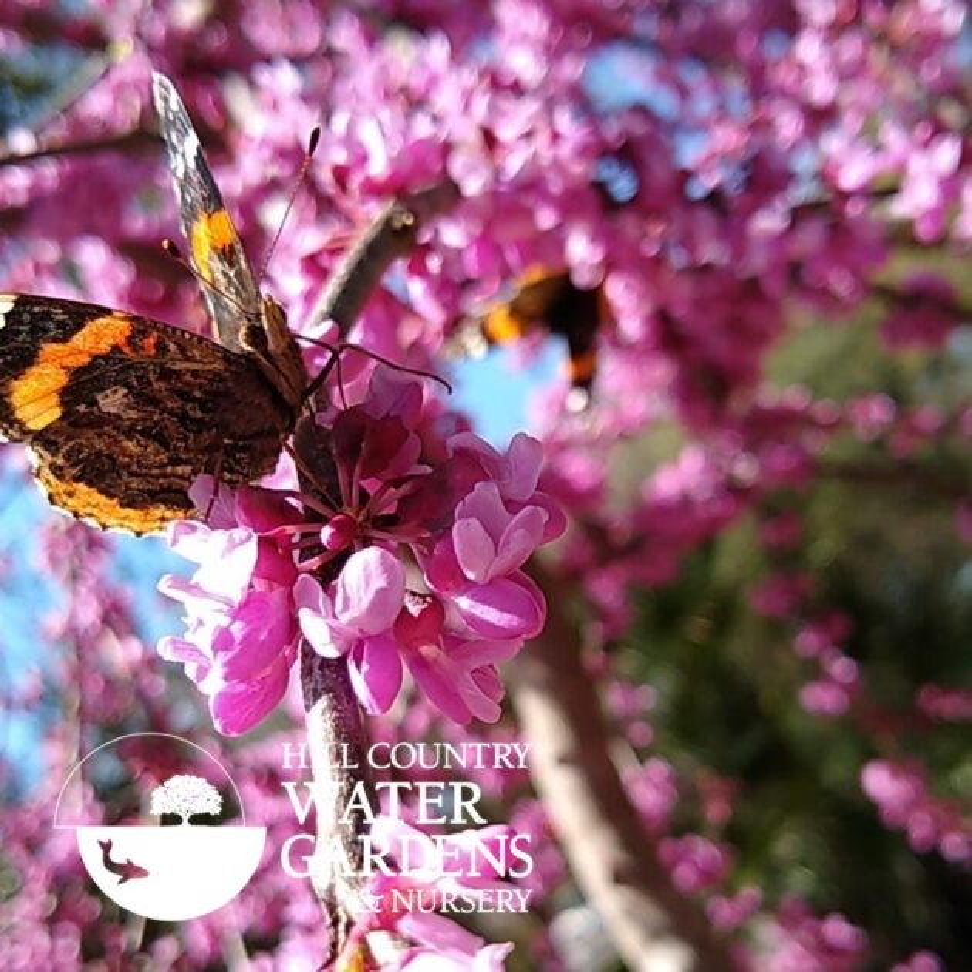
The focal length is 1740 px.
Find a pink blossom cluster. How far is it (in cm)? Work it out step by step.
Pixel: (383, 562)
Endpoints: (161, 648), (550, 500)
Span in pixels = sqrt((550 - 161)^2 + (648 - 500)^2) = 416 px
Real span: about 3.3 cm
Depth = focal length * real span / span in pixels = 1740 * 3.3 / 416 = 13.8 cm
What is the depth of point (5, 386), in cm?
14.7
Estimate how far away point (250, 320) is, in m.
0.15
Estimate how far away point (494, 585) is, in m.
0.14
